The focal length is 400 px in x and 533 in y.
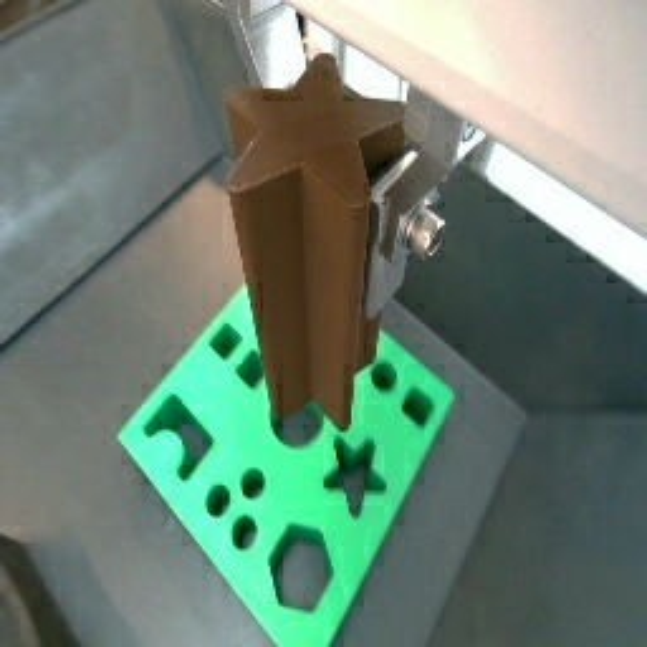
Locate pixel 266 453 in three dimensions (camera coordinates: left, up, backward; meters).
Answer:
(0.045, -0.089, -0.361)

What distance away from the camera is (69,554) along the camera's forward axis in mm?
368

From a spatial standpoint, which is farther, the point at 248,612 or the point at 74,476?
the point at 74,476

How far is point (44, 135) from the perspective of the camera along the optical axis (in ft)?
1.556

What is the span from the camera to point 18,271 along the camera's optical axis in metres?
0.462

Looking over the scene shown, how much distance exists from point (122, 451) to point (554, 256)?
437mm

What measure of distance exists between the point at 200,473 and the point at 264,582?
0.090 metres

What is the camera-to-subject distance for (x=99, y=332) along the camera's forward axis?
0.467m

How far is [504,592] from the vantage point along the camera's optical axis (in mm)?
328

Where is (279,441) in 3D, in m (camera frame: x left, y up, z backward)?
(0.034, -0.082, -0.368)

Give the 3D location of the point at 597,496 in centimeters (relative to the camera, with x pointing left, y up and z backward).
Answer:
(-23.6, -10.9, -32.7)

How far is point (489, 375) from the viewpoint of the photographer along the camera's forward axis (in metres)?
0.446

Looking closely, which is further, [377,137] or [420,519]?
[420,519]

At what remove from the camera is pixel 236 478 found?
1.150 ft

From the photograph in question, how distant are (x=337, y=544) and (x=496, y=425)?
0.212 m

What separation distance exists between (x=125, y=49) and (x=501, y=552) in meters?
0.623

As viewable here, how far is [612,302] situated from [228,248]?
0.417m

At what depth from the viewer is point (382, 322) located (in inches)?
18.82

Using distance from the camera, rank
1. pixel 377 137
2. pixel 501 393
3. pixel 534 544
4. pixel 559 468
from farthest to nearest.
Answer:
1. pixel 501 393
2. pixel 559 468
3. pixel 534 544
4. pixel 377 137

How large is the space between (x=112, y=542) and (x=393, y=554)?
268 millimetres

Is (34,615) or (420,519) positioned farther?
(420,519)

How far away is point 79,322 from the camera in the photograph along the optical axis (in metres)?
0.472

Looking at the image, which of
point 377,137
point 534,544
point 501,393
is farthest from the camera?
point 501,393
